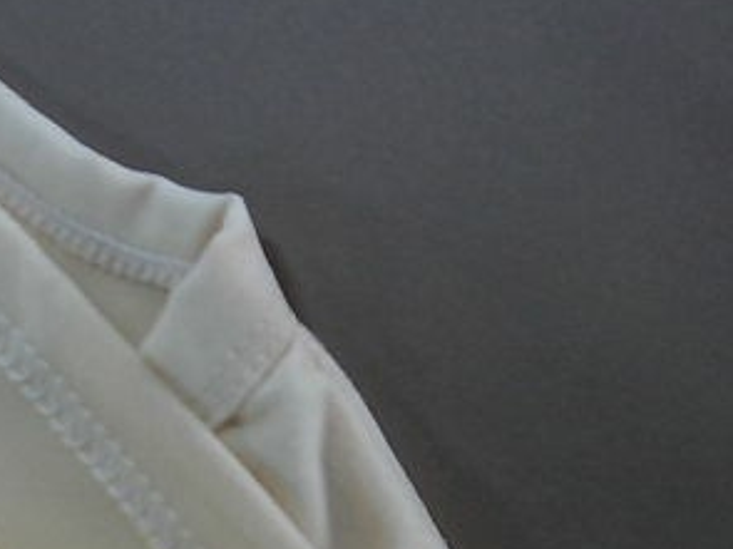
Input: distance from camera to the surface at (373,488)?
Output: 0.168m
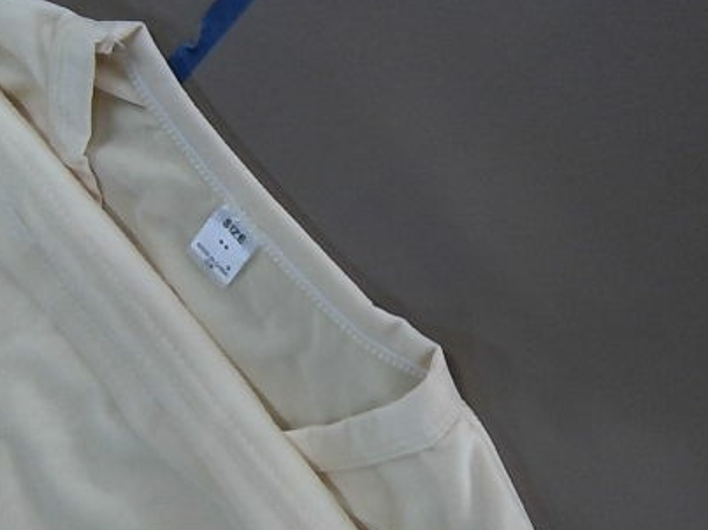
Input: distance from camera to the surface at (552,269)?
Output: 0.246m
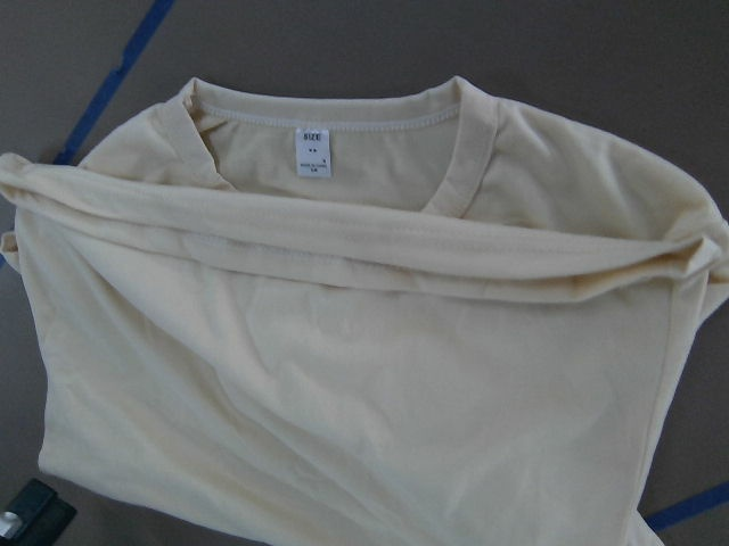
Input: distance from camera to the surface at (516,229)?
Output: 0.264m
